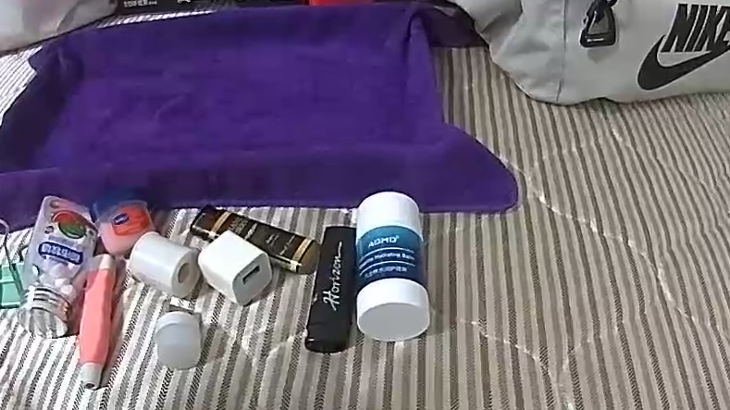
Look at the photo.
Operator: To drag the white charger cube located at x=235, y=267 toward the middle of the image, which side of it do you hold, right or left?
Robot: right
Operator: In a 1x2 grid whose cells are indexed by decreasing x, which cell contains the white charger cube located at x=235, y=267, column 1 or column 0?
Robot: column 1
